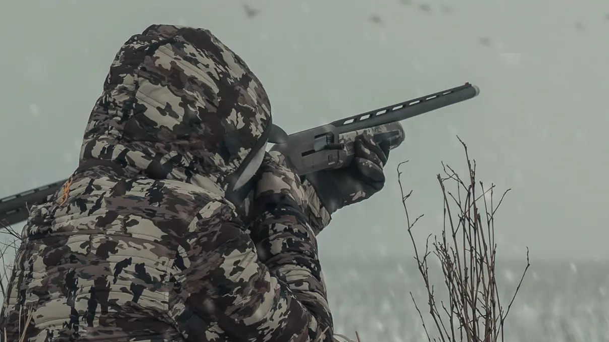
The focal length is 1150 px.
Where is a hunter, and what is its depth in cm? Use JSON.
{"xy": [170, 277], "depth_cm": 169.7}
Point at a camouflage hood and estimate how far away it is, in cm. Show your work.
Position in the image: (179, 110)
Edges: (94, 108), (270, 113)
Span in pixels = √((270 − 94)² + (113 − 108)²) = 176 px
Physical span ≈ 27.8 cm
Distance from the camera = focal length × physical span ÷ span in pixels = 1150 × 27.8 ÷ 176 = 181.6 cm
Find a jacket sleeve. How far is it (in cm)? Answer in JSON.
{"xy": [256, 300], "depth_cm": 171.8}
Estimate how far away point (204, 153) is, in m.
1.824
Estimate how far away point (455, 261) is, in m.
1.961
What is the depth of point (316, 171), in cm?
234.4
